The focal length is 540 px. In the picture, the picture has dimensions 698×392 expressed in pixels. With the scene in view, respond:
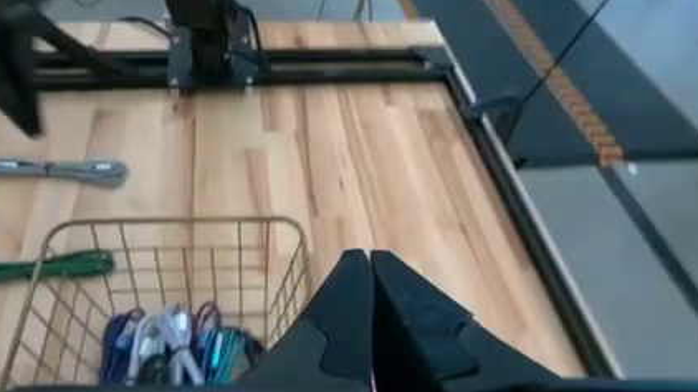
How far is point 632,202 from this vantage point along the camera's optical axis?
1.990 metres

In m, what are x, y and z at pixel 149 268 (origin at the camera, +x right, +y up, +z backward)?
(-0.217, -0.079, -0.573)

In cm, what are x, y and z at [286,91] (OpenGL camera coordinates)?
(-9.5, 15.8, -80.5)

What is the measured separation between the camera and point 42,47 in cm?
78.3

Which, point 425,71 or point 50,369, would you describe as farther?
point 425,71

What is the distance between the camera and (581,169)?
2078 mm

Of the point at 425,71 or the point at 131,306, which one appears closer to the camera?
the point at 131,306

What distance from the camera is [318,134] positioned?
75.2cm

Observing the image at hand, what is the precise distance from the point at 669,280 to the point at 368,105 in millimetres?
1437

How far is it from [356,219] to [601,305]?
128.7cm

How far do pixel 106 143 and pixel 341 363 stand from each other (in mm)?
706

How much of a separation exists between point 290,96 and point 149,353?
440mm

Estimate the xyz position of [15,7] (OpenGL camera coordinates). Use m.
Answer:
(-0.190, 0.107, -0.290)

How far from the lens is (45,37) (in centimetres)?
67.7

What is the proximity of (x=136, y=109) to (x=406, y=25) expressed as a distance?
1.628 feet

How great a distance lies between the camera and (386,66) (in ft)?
2.822

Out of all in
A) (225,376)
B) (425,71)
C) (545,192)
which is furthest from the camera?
(545,192)

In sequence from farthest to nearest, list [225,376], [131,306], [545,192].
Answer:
[545,192]
[131,306]
[225,376]

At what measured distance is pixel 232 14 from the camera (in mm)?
747

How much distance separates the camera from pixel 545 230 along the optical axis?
673 millimetres

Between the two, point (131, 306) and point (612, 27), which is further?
point (612, 27)

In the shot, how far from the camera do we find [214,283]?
52.5 cm

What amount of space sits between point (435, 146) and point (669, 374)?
4.013 ft
